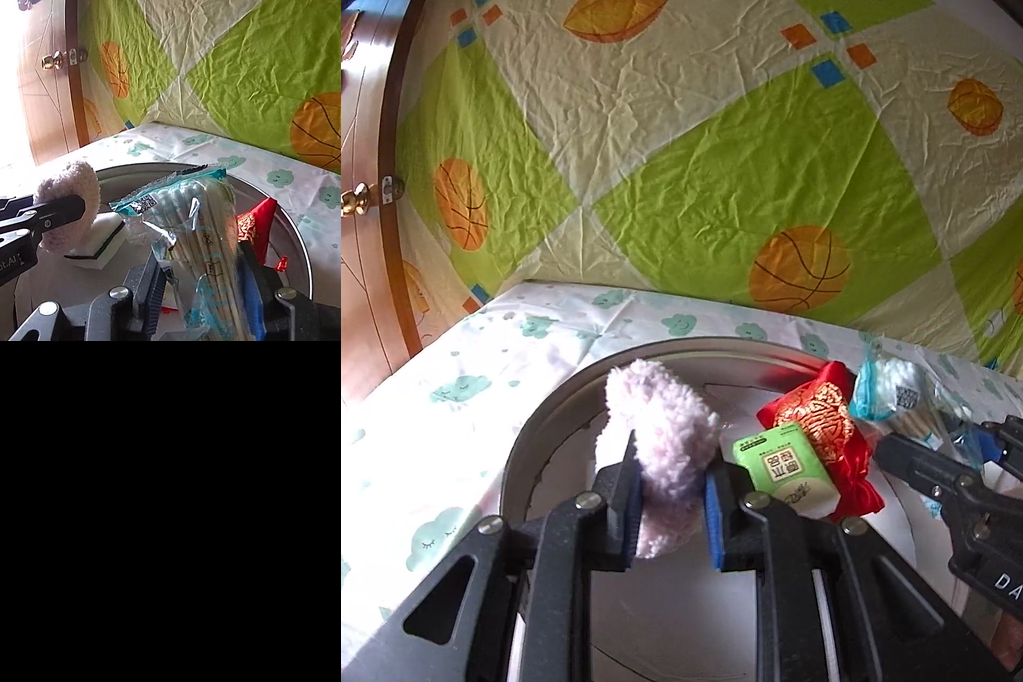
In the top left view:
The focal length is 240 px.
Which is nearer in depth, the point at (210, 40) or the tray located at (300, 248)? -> the tray located at (300, 248)
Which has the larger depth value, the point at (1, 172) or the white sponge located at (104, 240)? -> the point at (1, 172)
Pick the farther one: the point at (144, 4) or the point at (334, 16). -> the point at (144, 4)
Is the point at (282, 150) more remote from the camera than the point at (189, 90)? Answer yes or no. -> no
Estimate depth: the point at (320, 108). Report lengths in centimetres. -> 31.8 cm
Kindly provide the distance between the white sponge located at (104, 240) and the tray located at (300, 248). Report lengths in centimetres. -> 15.9 cm
